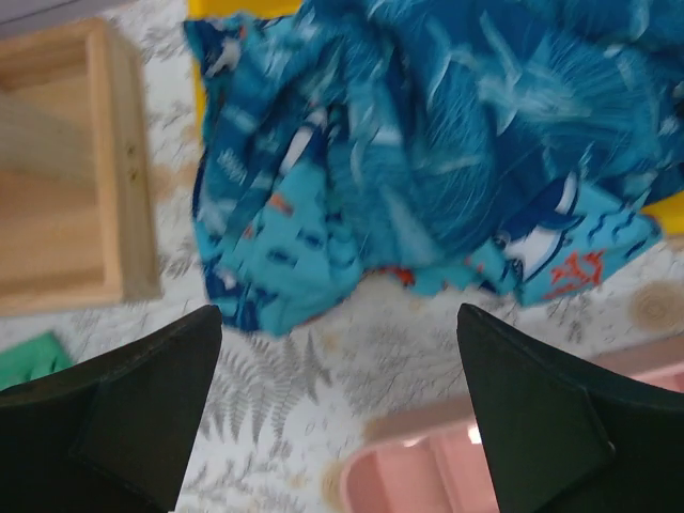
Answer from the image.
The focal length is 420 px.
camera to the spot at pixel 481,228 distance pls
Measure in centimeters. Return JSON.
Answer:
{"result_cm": 21.2}
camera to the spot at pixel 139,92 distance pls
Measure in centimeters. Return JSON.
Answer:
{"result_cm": 38.1}
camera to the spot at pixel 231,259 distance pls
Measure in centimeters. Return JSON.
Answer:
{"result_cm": 29.1}
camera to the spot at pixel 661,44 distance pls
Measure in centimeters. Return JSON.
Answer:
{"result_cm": 22.7}
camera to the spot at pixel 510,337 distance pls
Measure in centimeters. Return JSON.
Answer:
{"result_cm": 10.9}
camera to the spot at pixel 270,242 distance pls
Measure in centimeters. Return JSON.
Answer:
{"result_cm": 23.7}
